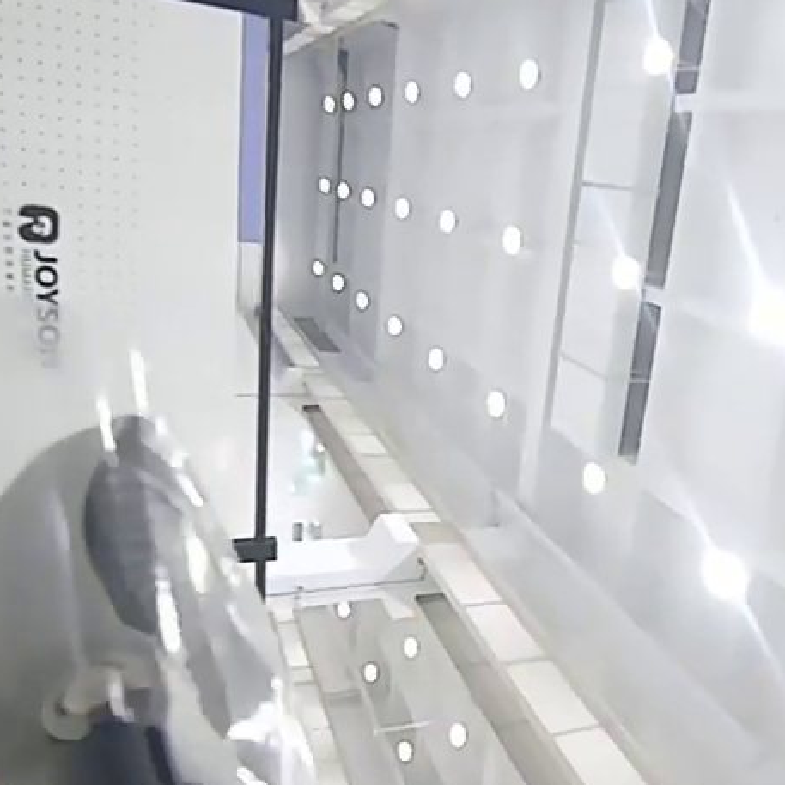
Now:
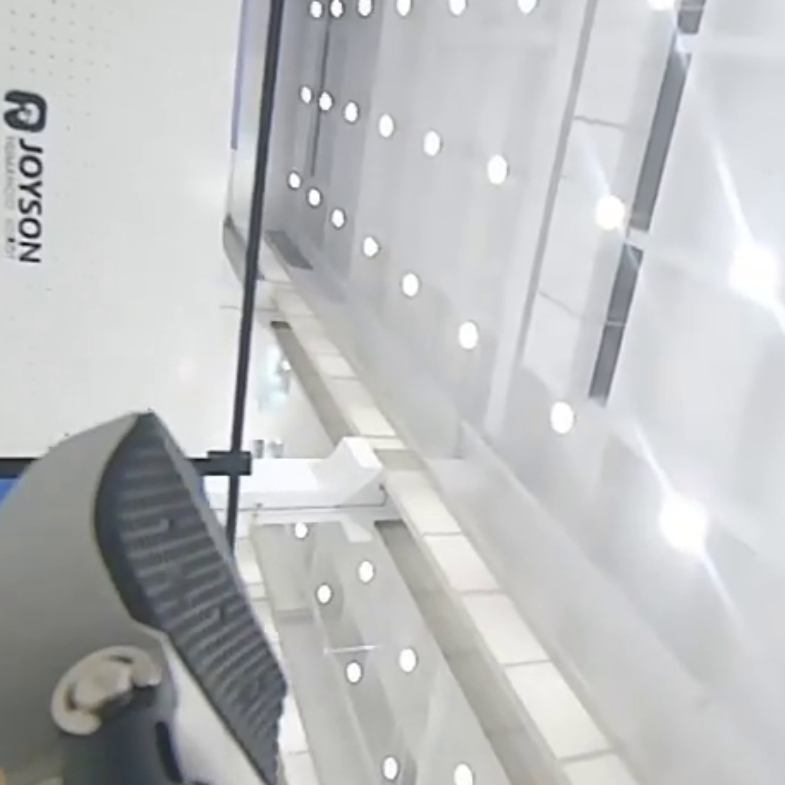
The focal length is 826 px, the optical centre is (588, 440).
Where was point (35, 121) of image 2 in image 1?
[48, 232]
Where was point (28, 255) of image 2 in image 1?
[48, 361]
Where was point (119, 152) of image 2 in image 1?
[134, 254]
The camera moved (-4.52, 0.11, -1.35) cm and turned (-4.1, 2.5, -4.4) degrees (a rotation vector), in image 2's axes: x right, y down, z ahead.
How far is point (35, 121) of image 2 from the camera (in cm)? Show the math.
In image 1: (48, 232)
Lens distortion: too large to triangulate
Estimated depth ≈ 188.0 cm
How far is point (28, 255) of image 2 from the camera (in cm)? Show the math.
In image 1: (48, 361)
Lens distortion: too large to triangulate
Estimated depth ≈ 199.2 cm
